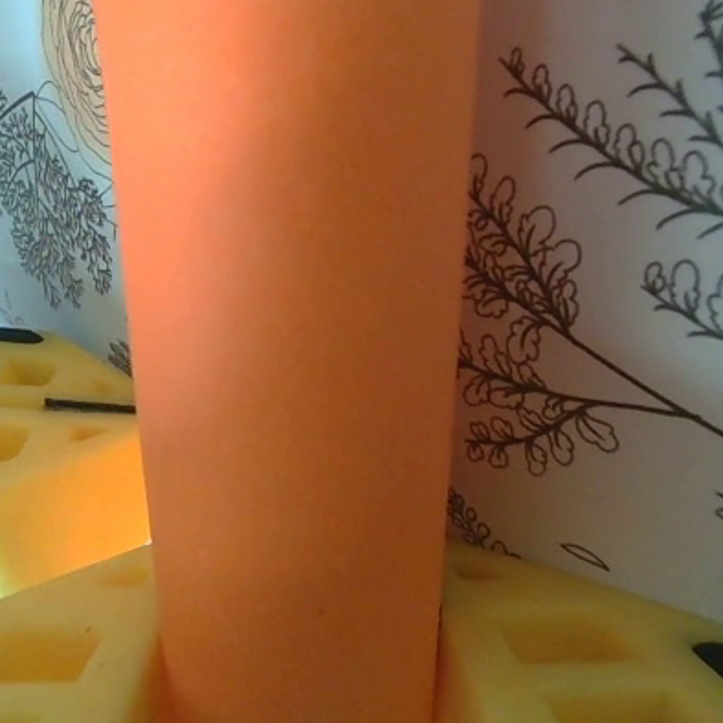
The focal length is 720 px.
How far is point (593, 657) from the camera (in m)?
0.067
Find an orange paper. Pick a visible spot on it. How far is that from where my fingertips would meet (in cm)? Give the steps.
Where the fingertips would meet: pixel (302, 567), depth: about 9.3 cm
Orange paper: pixel (285, 0), depth: about 4.3 cm
Forward = object depth - fingertip depth = 4.3 - 9.3 = -5.0 cm
Right of the fingertips: about -0.2 cm
Down from the fingertips: about -5.3 cm
Distance = sqrt(forward^2 + right^2 + down^2) = sqrt((-5.0)^2 + (-0.2)^2 + (-5.3)^2) = 7.3 cm
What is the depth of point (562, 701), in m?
0.057
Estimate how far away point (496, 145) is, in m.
0.067
